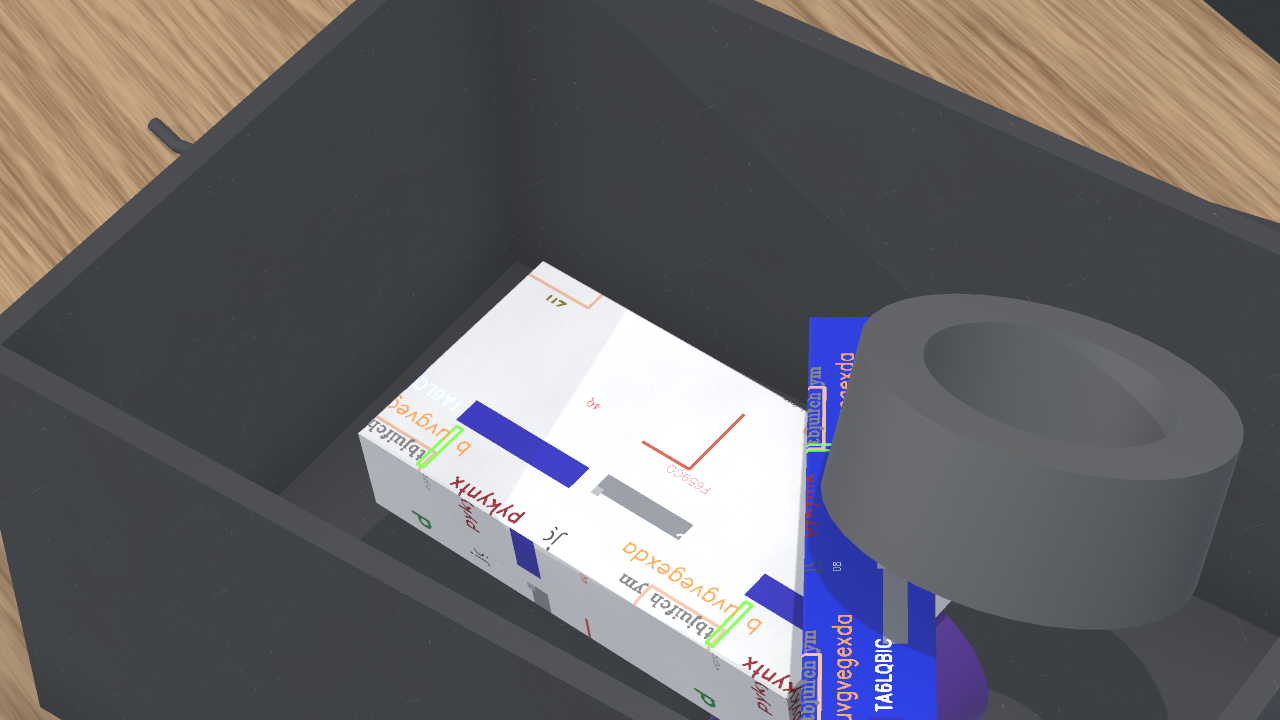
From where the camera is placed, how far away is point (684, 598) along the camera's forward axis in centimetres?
109.1

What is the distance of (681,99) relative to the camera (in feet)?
4.003

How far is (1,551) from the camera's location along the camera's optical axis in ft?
4.099

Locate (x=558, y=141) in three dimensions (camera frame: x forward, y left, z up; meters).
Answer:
(1.276, 0.028, 0.076)

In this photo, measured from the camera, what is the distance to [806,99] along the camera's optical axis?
3.876 feet

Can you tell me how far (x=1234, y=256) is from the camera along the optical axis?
1.108m

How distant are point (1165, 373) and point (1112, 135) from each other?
0.319 meters

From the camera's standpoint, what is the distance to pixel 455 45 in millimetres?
1233

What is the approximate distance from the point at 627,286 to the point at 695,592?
235 millimetres

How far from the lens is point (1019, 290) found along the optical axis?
1.178m

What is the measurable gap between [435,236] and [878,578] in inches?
10.82

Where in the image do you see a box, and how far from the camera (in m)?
[615, 489], 1.121 m

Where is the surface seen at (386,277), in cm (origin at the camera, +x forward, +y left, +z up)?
(126.0, 8.7, 2.8)

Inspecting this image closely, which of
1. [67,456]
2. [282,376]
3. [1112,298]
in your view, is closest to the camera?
[67,456]

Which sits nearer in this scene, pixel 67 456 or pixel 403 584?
pixel 403 584

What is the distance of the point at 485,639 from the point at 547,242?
13.31 inches

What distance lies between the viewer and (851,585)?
1.065 meters

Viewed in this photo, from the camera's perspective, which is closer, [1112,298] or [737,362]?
[1112,298]
